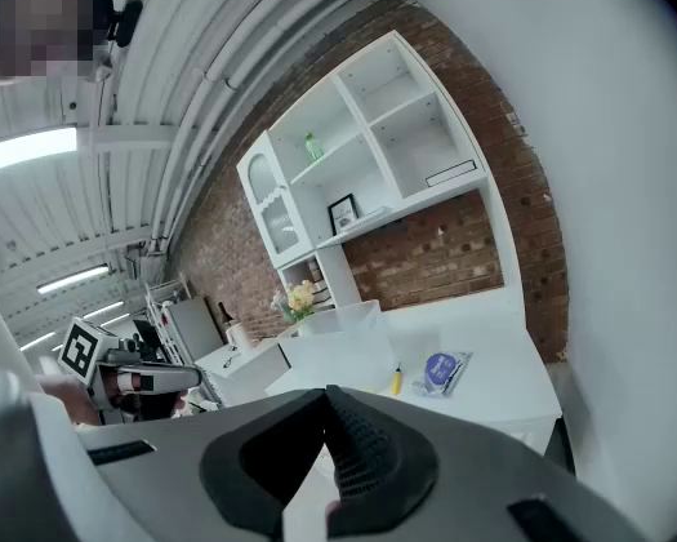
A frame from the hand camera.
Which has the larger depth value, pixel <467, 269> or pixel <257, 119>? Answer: For pixel <467, 269> versus pixel <257, 119>, the deeper object is pixel <257, 119>.
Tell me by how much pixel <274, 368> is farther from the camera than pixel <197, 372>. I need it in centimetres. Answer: Compared with pixel <197, 372>, pixel <274, 368> is farther from the lens by 121.9 cm.
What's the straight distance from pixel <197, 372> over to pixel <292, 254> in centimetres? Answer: distance from pixel <197, 372> to pixel <292, 254> is roughly 75.8 cm
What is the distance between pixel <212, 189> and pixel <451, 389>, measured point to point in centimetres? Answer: In the real scene, pixel <212, 189> and pixel <451, 389> are separated by 238.7 cm, point to point.
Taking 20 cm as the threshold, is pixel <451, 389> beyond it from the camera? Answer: Yes.
